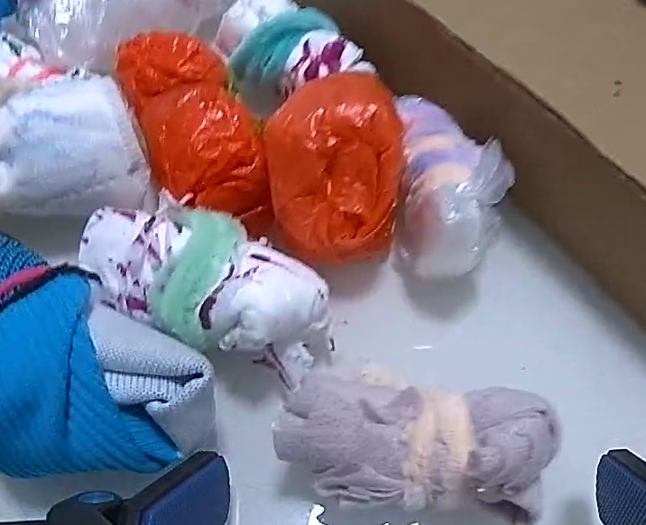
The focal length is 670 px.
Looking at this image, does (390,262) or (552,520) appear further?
(390,262)

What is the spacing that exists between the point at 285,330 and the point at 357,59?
0.303 feet

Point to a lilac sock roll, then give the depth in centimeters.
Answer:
(418, 447), 11.7 centimeters

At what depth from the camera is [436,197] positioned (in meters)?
0.16

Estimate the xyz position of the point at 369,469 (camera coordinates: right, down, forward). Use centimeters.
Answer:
(0.8, 3.8, 11.7)

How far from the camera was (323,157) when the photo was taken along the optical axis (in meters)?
0.15

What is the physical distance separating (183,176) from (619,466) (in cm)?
12.3

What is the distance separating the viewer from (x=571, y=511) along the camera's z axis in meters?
0.14

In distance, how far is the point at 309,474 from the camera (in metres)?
0.15

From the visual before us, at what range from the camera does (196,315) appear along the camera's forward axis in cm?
15.1

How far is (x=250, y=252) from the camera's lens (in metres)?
0.15

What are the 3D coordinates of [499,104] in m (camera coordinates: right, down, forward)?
(0.046, -0.043, 0.170)

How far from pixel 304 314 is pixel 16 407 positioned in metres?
0.07

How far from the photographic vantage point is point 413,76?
0.19 metres

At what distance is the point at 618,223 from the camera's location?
0.514ft

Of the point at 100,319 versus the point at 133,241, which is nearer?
the point at 100,319

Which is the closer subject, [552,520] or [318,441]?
[318,441]

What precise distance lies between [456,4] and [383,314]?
0.14 metres
